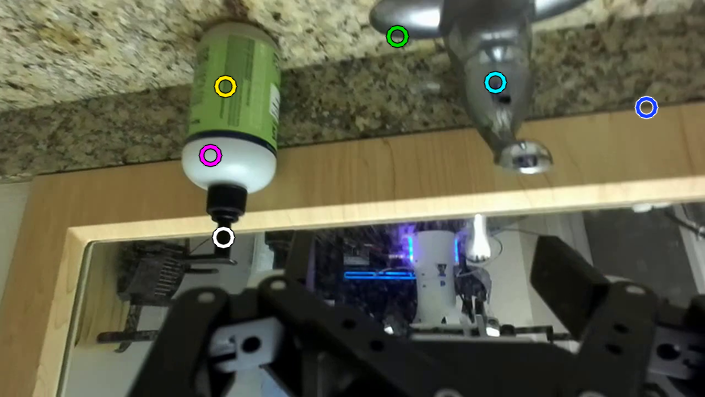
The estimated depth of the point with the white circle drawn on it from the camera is 27.9 cm.
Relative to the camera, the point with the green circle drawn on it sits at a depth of 30.7 cm.
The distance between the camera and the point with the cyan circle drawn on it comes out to 24.3 cm.
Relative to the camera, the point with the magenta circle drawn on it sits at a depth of 27.0 cm.
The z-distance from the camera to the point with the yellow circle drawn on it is 28.2 cm.
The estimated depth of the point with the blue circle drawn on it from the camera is 29.1 cm.
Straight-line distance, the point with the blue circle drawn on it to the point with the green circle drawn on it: 18.7 cm.
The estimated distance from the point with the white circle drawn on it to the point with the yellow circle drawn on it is 10.5 cm.
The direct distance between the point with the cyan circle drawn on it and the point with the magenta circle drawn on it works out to 18.8 cm.
